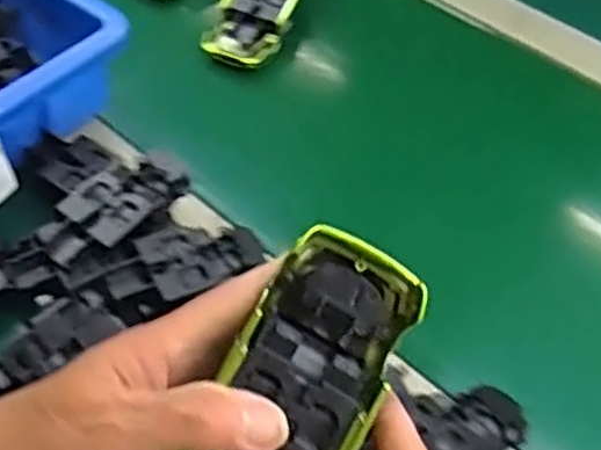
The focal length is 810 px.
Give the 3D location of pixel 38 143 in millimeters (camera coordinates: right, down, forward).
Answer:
(-175, -55, 525)

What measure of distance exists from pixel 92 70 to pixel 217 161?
26.2cm

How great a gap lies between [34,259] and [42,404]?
0.656ft

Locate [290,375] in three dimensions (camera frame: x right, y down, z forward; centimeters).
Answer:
(-0.4, 5.2, 29.3)

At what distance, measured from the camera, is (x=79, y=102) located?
0.529 meters

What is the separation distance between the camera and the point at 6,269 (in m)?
0.462

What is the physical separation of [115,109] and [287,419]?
0.420 meters

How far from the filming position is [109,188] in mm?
476

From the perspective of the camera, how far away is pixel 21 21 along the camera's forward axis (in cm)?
55.0

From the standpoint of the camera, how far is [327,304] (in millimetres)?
300

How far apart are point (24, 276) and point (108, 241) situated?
5.3 cm

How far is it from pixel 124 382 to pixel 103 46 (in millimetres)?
290

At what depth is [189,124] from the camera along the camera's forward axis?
708mm

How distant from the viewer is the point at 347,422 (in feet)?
0.958

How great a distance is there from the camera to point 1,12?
539 mm

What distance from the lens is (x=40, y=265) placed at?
45.7 cm

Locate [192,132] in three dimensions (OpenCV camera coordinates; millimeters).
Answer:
(-98, -83, 718)
